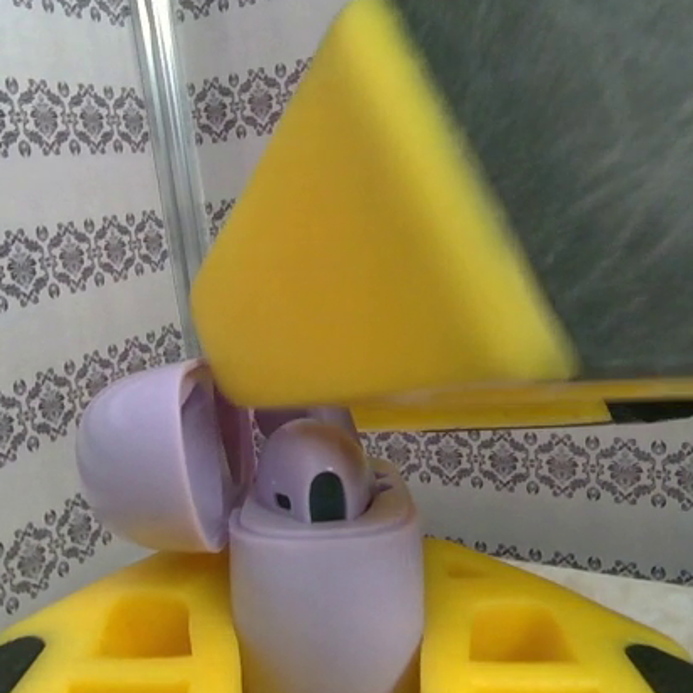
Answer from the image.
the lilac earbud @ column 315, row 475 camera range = 3 in.
